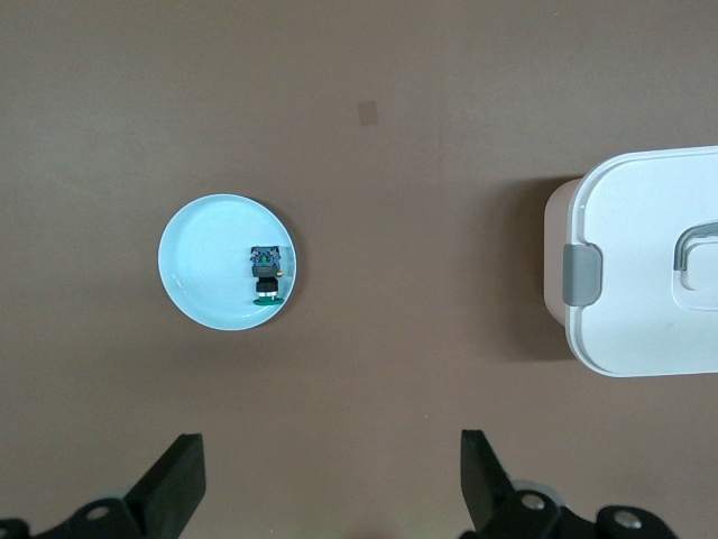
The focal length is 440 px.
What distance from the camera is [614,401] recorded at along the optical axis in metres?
0.632

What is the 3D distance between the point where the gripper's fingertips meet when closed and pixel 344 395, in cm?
48.3

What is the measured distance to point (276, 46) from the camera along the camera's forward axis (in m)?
0.548

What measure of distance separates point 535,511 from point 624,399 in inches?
25.46

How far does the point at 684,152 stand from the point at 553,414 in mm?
393

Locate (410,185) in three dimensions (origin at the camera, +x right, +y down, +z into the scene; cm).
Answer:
(6.3, -11.8, 57.9)

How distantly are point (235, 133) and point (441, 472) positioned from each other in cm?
56.9

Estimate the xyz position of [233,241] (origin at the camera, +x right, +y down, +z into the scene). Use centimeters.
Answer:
(-17.5, -4.4, 59.1)

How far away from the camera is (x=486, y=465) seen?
0.122 meters

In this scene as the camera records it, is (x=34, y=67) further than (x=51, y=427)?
No

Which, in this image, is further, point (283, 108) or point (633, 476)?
point (633, 476)

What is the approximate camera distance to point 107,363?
62.6cm

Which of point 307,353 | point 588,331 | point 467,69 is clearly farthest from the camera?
point 307,353

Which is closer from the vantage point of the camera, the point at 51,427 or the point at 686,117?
the point at 686,117

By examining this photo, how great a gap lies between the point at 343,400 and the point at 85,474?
1.360ft

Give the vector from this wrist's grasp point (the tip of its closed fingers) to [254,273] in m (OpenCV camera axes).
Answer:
(-0.131, -0.063, 0.404)

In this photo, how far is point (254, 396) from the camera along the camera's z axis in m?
0.634

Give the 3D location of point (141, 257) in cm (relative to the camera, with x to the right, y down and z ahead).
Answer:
(-30.5, -2.3, 59.8)

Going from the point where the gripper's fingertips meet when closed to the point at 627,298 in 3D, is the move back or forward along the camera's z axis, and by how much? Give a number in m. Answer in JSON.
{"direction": "forward", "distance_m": 0.282}

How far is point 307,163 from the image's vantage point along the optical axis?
1.883ft

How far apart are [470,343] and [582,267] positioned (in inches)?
8.57

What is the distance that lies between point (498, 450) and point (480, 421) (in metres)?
0.056

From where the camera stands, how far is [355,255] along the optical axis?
59.6 centimetres

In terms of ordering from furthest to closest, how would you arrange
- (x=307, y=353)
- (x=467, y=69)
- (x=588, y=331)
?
(x=307, y=353) → (x=467, y=69) → (x=588, y=331)

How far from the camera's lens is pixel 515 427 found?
64.0 centimetres

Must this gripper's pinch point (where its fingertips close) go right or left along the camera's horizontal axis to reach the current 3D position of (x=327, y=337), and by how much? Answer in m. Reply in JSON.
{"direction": "left", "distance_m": 0.040}

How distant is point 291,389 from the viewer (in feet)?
2.072
